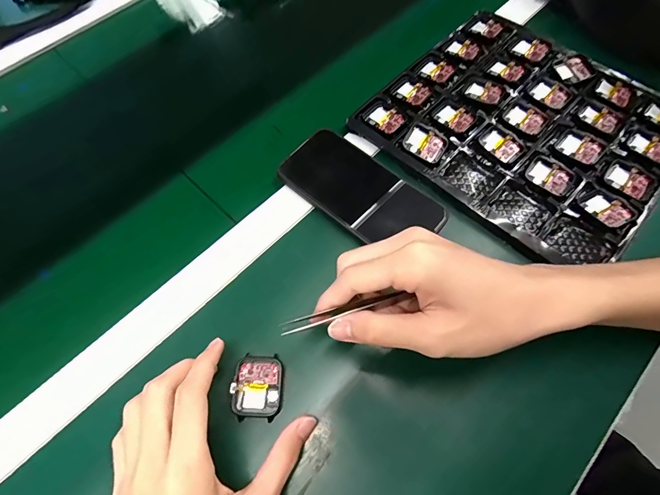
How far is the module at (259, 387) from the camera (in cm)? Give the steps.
Edges: (256, 355), (256, 417)
True size parallel to the image plane ≈ 4.8 cm
Apparent size = 417 - 355 = 62 px
Focal length ≈ 370 px
Distance from the camera = focal length · true size / apparent size = 370 · 4.8 / 62 = 28.6 cm
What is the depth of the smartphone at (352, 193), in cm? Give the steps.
Edges: (305, 141), (437, 232)
True size parallel to the image plane ≈ 15.6 cm
Apparent size = √((437 - 305)² + (232 - 141)²) = 160 px
Distance from the camera = focal length · true size / apparent size = 370 · 15.6 / 160 = 36.1 cm
